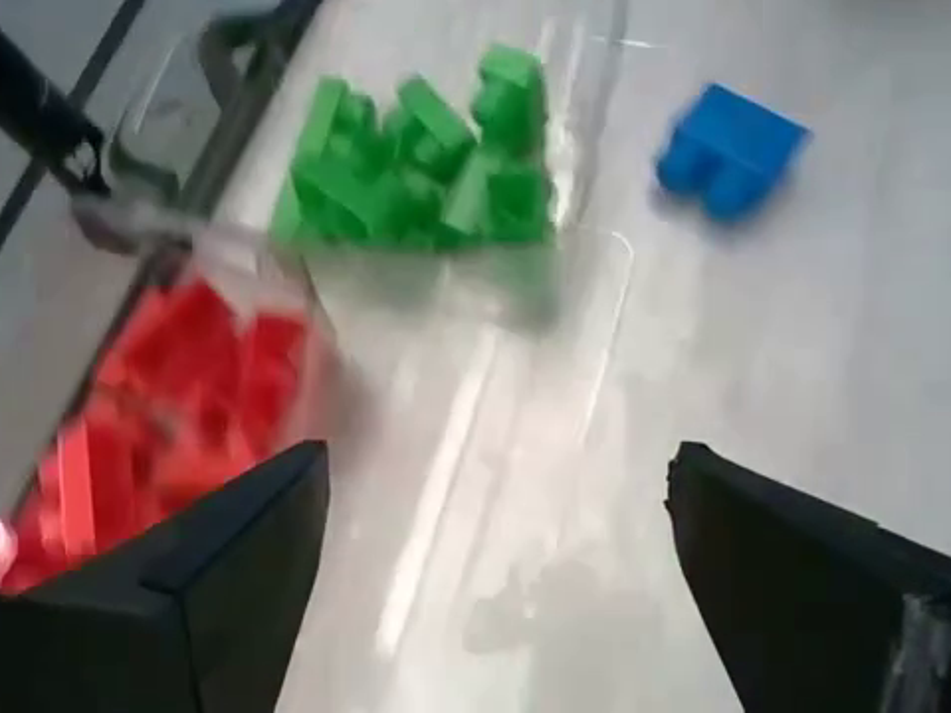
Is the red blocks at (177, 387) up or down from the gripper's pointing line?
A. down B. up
A.
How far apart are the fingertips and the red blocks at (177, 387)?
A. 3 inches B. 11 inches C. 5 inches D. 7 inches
B.
